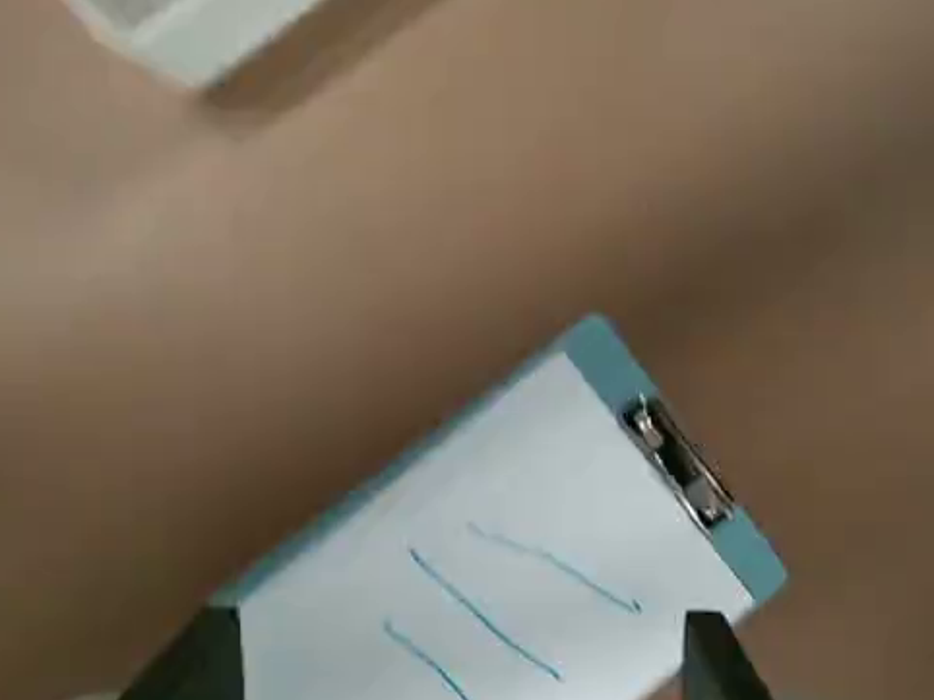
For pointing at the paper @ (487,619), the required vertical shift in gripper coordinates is down.
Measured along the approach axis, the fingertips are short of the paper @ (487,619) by 306 millimetres.
